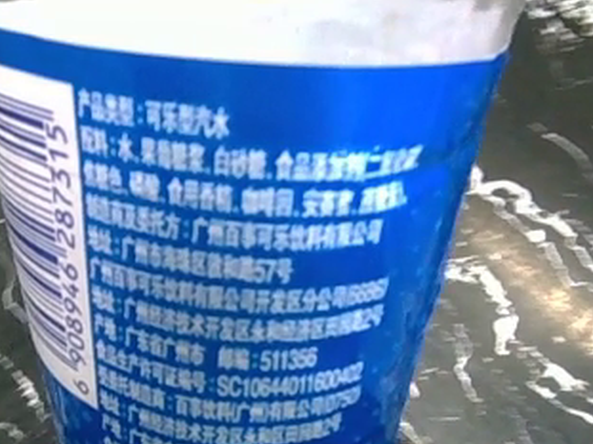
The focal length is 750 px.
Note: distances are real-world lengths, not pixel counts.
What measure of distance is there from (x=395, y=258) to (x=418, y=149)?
0.010m

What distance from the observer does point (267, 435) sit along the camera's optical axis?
0.071m

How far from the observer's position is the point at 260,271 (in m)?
0.064

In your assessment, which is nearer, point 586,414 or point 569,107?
point 586,414

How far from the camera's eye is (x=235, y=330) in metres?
0.066

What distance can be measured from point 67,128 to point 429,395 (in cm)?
36.5

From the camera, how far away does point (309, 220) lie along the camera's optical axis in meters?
0.063

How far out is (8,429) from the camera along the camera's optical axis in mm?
372

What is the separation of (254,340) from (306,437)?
0.013 metres

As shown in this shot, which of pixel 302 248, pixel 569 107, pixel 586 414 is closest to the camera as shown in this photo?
pixel 302 248

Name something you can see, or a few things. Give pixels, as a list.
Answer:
- clear Pepsi bottle (231,311)

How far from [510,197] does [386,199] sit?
0.393m

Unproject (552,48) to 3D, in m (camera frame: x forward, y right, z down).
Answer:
(0.474, 0.152, -0.102)

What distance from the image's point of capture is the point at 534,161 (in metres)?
0.450

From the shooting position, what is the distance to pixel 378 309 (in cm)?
7.1

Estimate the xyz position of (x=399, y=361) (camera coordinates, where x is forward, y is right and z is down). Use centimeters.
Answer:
(7.8, 1.1, 1.5)

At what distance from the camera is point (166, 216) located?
63mm

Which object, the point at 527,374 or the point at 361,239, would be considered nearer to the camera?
the point at 361,239
